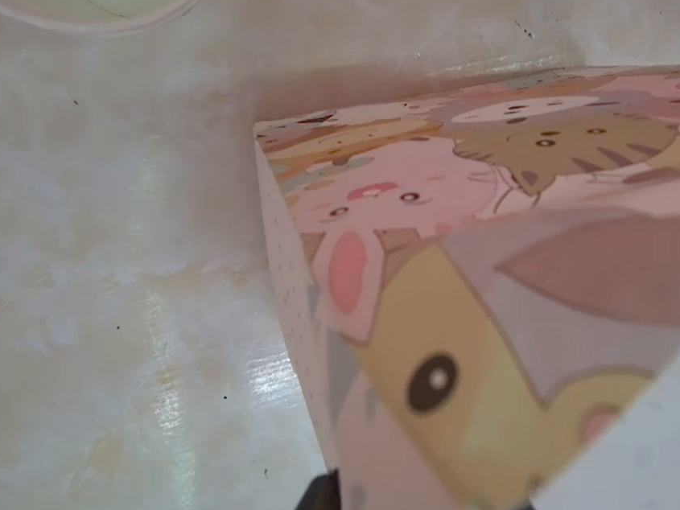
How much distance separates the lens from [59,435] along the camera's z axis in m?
0.313

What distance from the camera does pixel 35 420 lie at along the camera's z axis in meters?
0.309

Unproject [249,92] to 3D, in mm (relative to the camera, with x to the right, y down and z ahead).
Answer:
(-46, -80, 283)

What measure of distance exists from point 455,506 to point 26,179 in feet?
0.867

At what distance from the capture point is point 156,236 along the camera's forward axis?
29.4 cm

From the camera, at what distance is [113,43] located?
26.7 cm

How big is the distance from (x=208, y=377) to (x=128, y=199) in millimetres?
101

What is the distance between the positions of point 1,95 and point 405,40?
19.5 cm

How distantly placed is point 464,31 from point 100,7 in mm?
183

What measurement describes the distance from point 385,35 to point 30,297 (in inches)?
8.53

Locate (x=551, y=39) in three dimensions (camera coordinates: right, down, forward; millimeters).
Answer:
(130, -123, 305)

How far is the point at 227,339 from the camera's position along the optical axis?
317 mm

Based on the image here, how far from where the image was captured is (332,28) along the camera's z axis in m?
0.282

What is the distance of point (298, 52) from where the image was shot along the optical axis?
0.282 m

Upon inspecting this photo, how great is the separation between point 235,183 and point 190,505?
0.176 m

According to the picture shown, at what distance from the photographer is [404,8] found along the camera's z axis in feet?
0.937

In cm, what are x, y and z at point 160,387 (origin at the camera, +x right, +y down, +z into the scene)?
(-9.3, 6.4, 31.7)

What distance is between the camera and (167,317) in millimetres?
307
